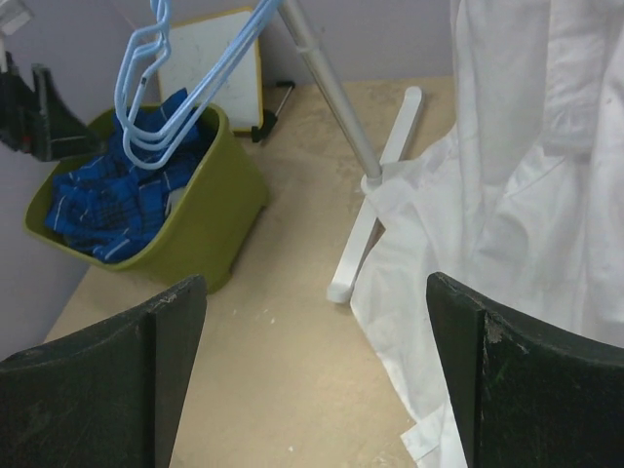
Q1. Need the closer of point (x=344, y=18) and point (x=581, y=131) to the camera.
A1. Point (x=581, y=131).

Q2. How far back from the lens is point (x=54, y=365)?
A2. 6.4 cm.

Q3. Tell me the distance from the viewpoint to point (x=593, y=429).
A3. 6.1 cm.

